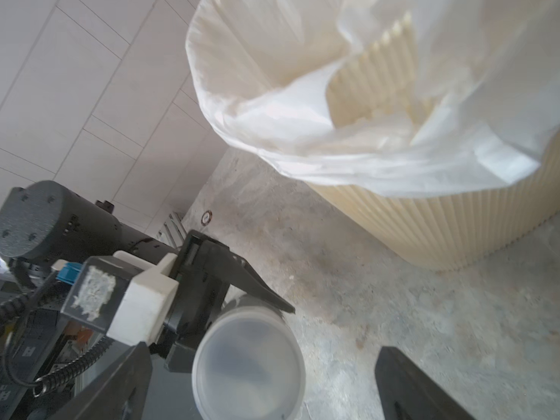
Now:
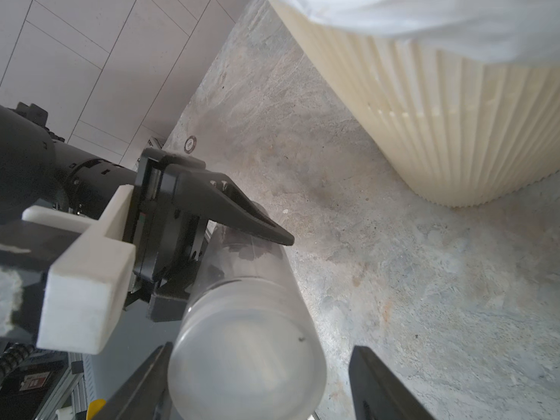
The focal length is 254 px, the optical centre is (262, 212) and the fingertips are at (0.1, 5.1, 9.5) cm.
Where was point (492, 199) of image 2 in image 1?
[468, 263]
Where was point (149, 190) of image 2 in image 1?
[188, 258]
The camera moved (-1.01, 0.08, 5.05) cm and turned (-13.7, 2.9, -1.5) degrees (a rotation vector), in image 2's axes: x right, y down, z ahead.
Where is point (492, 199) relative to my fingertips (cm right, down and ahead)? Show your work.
Match in image 1: (468, 263)
Lens distortion: small
With the camera's turn undone = (468, 263) rotated by (13.7, -2.9, 1.5) degrees = (443, 206)
Parallax in x = 443 - 492 = -49 px
Pixels from centre = 443 - 262 = 181 px
Depth = (focal length * move right - pixels from centre * move ahead) / parallax = (254 * (-1.01) - 181 * 5.05) / (-49) = (-256.54 - 914.05) / (-49) = -1170.59 / (-49) = 23.9 cm
Right of the camera = (x - centre x) * depth / focal length = (492 - 262) * 23.9 / 254 = 21.6 cm
Down from the camera = (y - centre y) * depth / focal length = (199 - 212) * 23.9 / 254 = -1.2 cm
Offset = (right, down, depth) - fingertips = (21.6, -1.2, 23.9) - (0.1, 5.1, 9.5) = (21.5, -6.3, 14.4) cm
Would closing now pinch that exact spot? no
